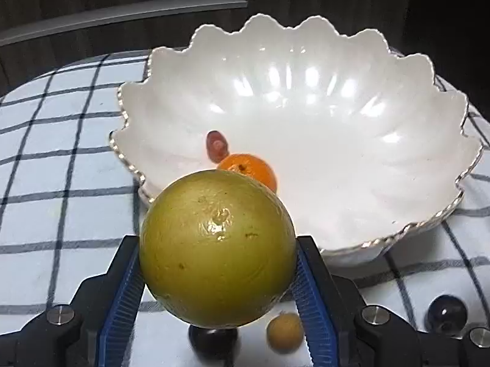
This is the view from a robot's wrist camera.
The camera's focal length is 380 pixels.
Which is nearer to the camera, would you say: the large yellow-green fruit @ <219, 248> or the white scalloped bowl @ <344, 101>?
The large yellow-green fruit
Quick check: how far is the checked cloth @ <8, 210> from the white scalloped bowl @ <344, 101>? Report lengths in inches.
About 13.0 inches
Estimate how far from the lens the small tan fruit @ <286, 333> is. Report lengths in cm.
About 19.2 centimetres
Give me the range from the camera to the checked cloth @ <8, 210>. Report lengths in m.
About 0.285 metres
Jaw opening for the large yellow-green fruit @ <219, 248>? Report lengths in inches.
About 1.7 inches
